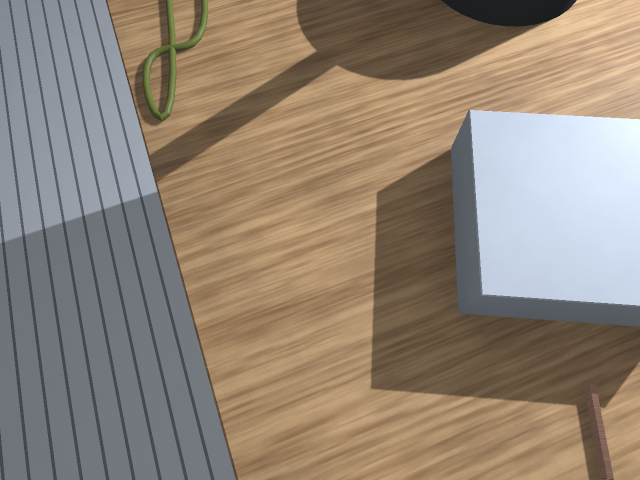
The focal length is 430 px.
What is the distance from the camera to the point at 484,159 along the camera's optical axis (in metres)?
0.30

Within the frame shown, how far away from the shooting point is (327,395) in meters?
0.29

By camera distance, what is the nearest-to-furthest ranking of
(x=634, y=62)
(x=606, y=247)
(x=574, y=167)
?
1. (x=606, y=247)
2. (x=574, y=167)
3. (x=634, y=62)

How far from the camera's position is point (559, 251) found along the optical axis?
278mm

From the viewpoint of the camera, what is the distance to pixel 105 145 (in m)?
1.32

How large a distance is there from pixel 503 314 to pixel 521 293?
4.4 centimetres

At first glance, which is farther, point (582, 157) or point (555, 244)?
point (582, 157)

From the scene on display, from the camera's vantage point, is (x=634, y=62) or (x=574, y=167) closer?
(x=574, y=167)

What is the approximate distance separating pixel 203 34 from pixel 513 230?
0.34 metres

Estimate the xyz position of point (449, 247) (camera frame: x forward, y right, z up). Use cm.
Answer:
(33.5, 10.1, -0.6)

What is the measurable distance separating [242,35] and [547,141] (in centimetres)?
29.5

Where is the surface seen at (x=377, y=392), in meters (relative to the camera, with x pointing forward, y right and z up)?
(0.295, 0.040, -0.105)

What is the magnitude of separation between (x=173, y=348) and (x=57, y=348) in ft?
0.97

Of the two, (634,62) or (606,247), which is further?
(634,62)

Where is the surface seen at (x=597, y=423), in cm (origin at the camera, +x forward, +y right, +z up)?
(28.0, 18.1, -11.9)

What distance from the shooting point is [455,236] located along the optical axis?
33.6cm

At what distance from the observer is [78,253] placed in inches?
46.64

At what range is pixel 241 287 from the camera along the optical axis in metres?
0.33

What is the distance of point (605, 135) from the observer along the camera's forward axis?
312 mm

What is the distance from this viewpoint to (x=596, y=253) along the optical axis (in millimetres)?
277

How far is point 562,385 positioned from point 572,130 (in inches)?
7.16

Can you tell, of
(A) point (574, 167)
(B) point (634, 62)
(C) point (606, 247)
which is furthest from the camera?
(B) point (634, 62)

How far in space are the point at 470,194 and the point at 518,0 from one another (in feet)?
0.73
